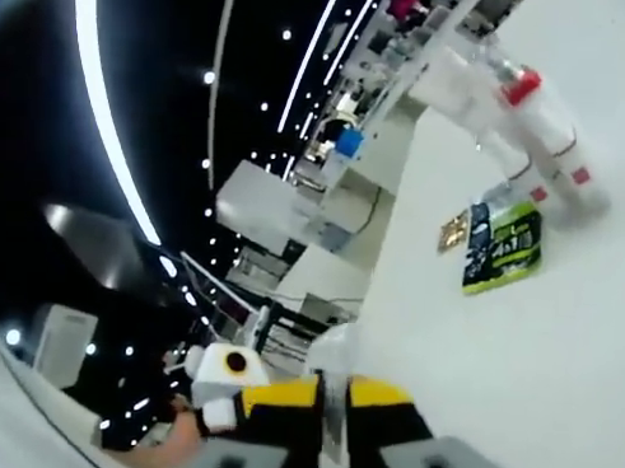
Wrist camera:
farther object (point 526,75 | point 115,282): point 115,282
larger camera distance point 287,309 or point 463,365: point 287,309
point 339,299 depth from viewpoint (millimetres): 2062
point 425,263 to point 463,365 straight line (millimetres): 213
point 484,123 depth (from camera) (millimetres): 176
